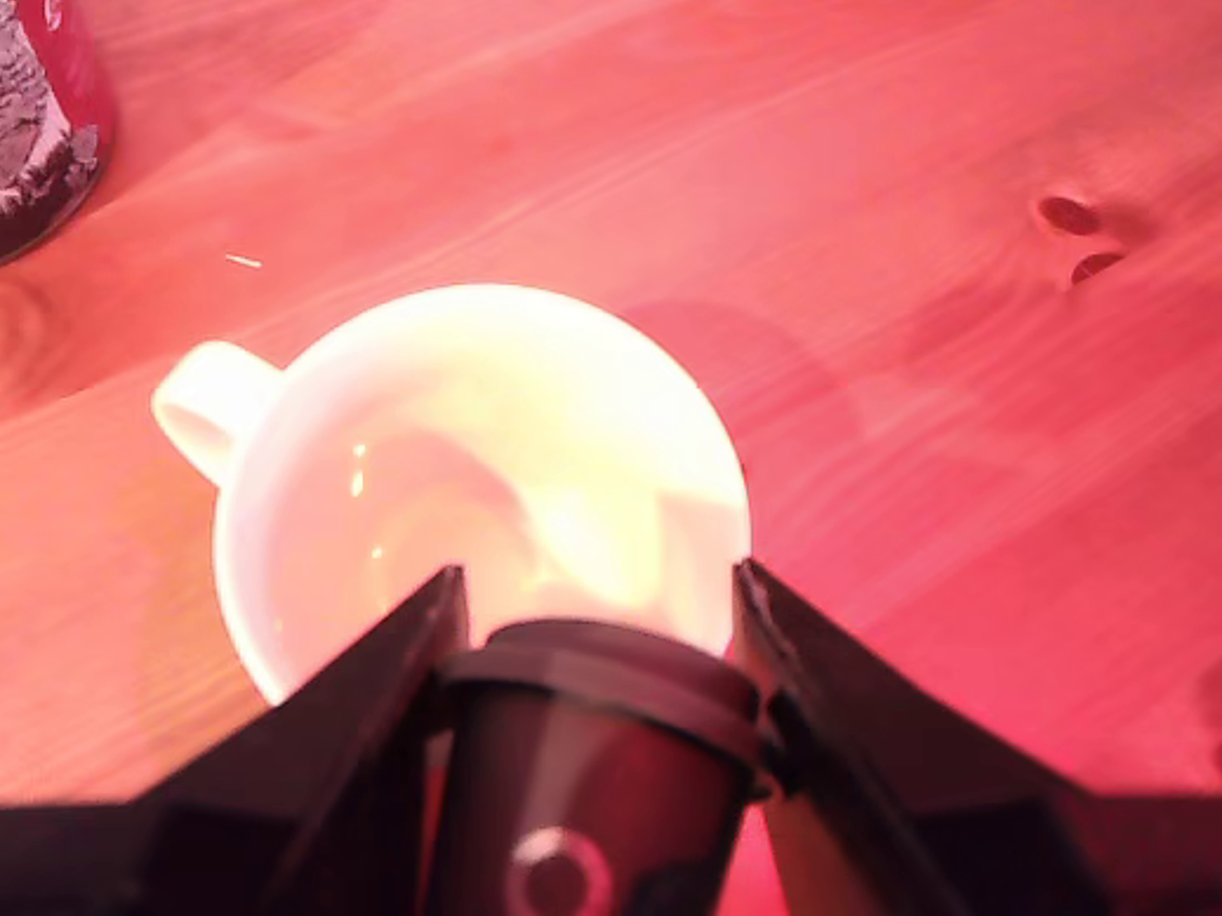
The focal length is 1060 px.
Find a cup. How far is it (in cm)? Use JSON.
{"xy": [502, 432], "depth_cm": 19.7}
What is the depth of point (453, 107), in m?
0.30
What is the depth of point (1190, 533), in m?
0.26
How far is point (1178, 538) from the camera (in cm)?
25.5
